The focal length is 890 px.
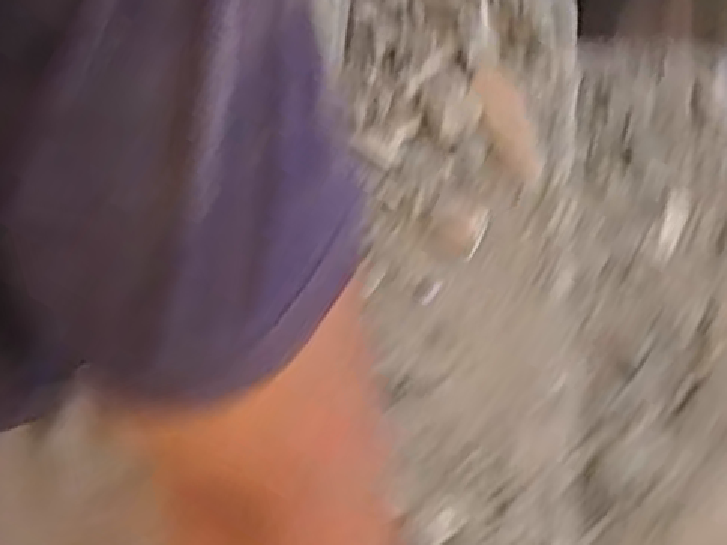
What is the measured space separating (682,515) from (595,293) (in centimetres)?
29.1

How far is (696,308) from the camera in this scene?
1166 mm

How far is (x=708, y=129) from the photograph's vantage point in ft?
4.106

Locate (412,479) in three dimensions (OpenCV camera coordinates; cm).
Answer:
(5.2, 22.2, 95.1)

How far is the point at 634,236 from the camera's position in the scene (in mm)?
1179

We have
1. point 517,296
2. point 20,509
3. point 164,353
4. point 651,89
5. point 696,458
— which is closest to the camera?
point 164,353

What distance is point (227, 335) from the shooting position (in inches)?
8.17

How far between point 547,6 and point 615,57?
270 mm

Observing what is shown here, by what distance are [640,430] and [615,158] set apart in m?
0.362

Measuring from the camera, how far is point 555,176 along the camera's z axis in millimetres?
972

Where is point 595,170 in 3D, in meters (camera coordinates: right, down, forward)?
(0.310, -0.136, 1.178)

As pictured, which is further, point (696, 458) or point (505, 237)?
point (696, 458)

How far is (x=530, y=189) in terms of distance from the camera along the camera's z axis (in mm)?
981

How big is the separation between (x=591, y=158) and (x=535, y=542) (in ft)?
1.724

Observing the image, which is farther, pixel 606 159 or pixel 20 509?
pixel 606 159

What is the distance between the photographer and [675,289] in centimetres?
117.2

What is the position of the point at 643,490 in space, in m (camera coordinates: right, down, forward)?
(0.342, 0.266, 1.077)

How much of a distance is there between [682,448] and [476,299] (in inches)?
14.33

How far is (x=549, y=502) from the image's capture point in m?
0.913

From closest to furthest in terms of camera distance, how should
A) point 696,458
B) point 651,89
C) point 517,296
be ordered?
point 517,296 < point 696,458 < point 651,89

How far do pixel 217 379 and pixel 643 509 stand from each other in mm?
980

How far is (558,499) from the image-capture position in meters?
0.912

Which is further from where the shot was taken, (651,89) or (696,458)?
(651,89)
